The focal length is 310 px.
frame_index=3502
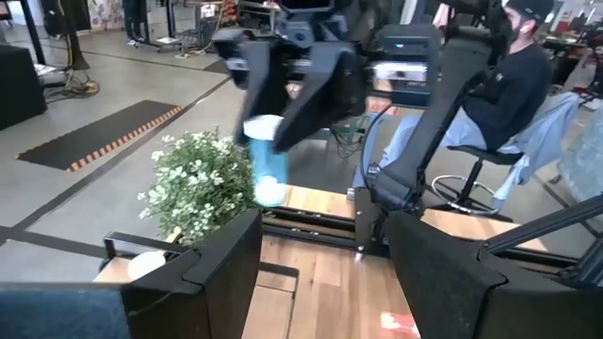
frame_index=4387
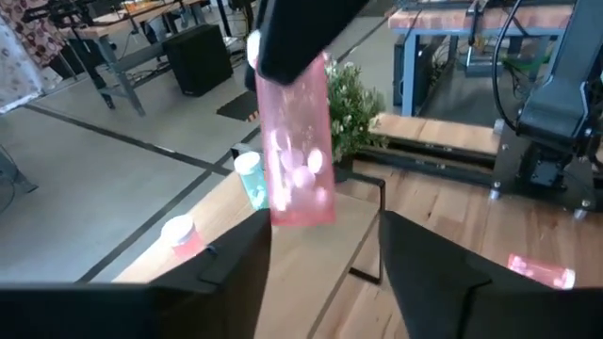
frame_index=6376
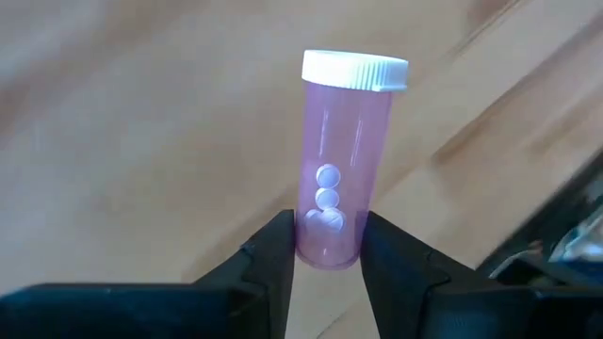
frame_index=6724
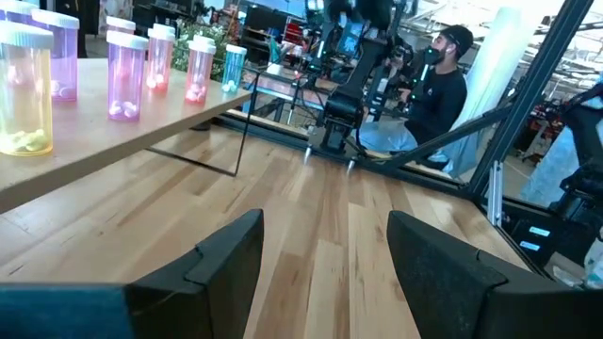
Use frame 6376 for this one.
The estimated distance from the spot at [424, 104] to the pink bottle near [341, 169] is 0.09 metres.
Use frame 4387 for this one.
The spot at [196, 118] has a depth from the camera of 2.79 metres.
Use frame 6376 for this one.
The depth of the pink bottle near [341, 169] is 0.09 metres.
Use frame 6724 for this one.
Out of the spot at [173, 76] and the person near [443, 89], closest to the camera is the spot at [173, 76].
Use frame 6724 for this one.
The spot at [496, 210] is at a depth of 0.65 metres.
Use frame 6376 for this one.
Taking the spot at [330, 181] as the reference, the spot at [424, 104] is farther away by 0.07 metres.
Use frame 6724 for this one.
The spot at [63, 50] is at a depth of 0.22 metres.
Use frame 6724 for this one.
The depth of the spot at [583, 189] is 0.70 metres.
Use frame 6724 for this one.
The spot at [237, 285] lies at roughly 0.08 metres from the camera.
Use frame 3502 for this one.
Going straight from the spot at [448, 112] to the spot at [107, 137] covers 2.79 metres.
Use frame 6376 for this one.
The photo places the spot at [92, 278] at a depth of 0.12 metres.
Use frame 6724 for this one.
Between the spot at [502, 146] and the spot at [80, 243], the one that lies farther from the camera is the spot at [502, 146].
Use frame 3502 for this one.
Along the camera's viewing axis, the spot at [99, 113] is 2.90 metres out.
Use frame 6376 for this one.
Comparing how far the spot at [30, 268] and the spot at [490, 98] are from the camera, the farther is the spot at [490, 98].
